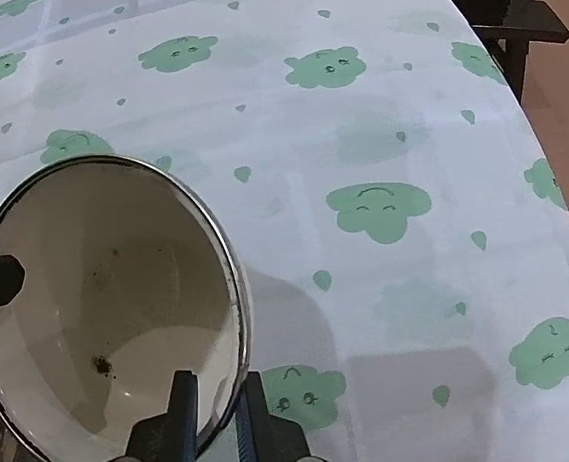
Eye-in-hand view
camera-to-bowl seen at (122, 301) distance: 16 cm
the surface at (517, 247) distance from viewpoint: 27 cm
measured distance the surface at (413, 91) to the bowl seen at (122, 301): 27 cm
dist the surface at (481, 389) to the surface at (152, 63): 35 cm
